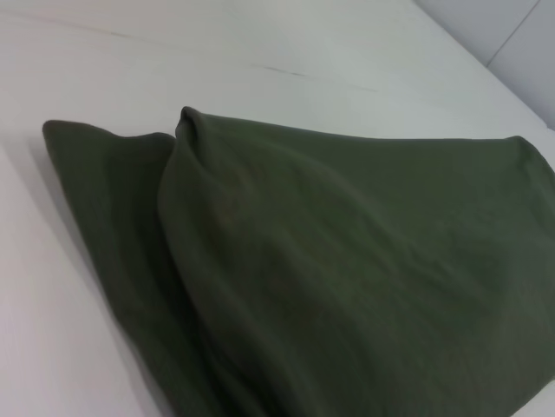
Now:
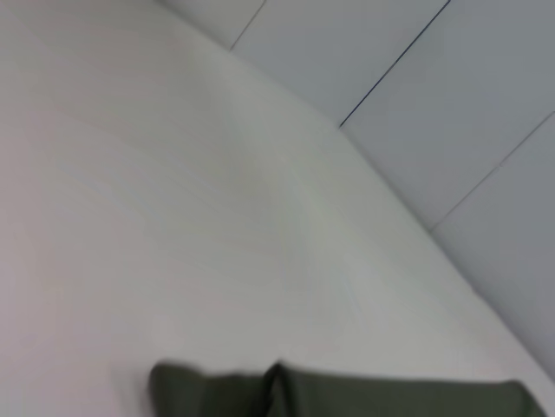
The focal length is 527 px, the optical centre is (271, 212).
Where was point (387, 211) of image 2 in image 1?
[436, 51]
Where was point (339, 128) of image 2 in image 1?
out of view
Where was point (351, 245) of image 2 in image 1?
[403, 107]
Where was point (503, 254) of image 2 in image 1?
out of view
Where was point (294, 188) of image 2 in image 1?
[323, 48]
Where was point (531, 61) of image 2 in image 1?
out of view
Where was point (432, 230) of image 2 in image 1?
[490, 63]
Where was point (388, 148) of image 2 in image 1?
out of view
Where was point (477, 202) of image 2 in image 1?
[543, 19]
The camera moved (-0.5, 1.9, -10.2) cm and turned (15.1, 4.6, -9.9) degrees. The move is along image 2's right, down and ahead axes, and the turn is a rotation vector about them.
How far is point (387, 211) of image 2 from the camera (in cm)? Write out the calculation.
Match in image 1: (436, 51)
Lens distortion: small
Without the rotation = (436, 51) rotated by (-15.1, -4.6, 9.9) degrees = (397, 221)
Parallax in x = 397 - 387 = 10 px
Pixels from centre = 397 - 271 = 126 px
Depth = (focal length × move right - pixels from centre × move ahead) / parallax = (527 × (-0.5) - 126 × (-10.2)) / 10 = (-263.5 - (-1285.2)) / 10 = 1021.7 / 10 = 102.2 cm
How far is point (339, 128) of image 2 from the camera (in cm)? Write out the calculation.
Match in image 1: out of view, so can't triangulate
Depth by eye ≈ 141.5 cm
